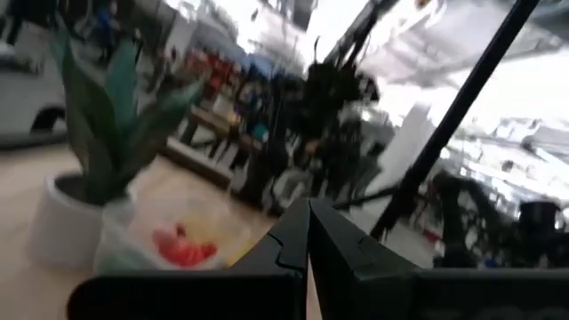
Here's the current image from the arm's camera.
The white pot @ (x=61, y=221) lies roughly 30.5cm from the fingertips.
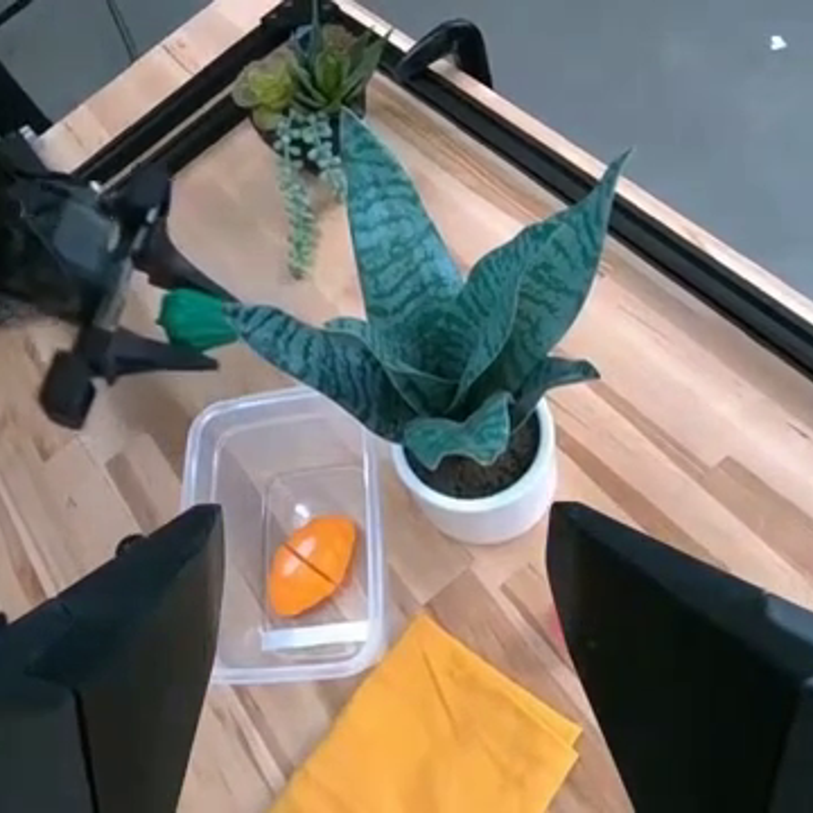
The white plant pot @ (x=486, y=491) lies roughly 31.6cm from the fingertips.
